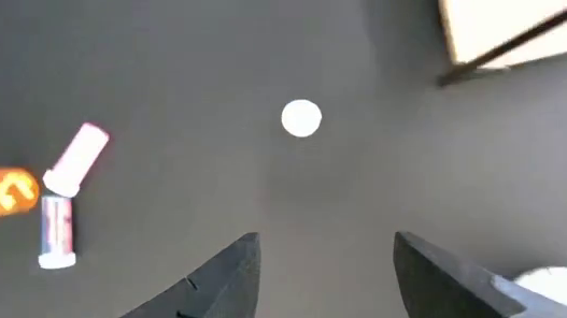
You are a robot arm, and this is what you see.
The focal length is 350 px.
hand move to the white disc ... 11 millimeters to the left / 4 millimeters up / 231 millimeters forward
